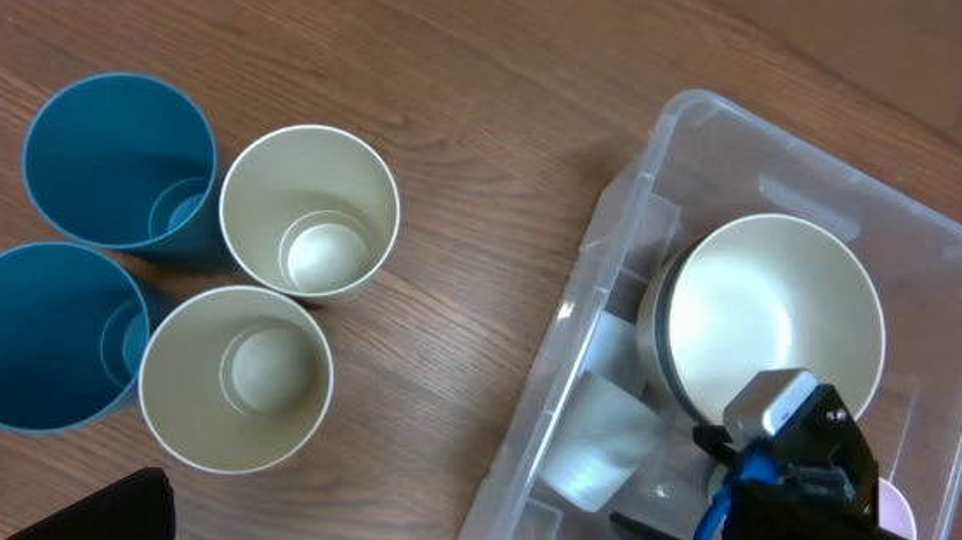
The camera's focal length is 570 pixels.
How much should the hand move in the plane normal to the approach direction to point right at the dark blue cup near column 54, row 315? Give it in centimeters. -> It's 23.5 centimeters left and 8.1 centimeters down in the gripper's frame.
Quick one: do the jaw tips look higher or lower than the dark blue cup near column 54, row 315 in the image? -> The jaw tips are lower in the image.
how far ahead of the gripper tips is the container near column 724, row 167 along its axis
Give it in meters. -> I'd say 0.351 meters.
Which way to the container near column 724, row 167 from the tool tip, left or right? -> Right.
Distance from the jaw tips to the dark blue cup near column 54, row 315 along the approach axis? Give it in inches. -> 8.6 inches along the approach axis.
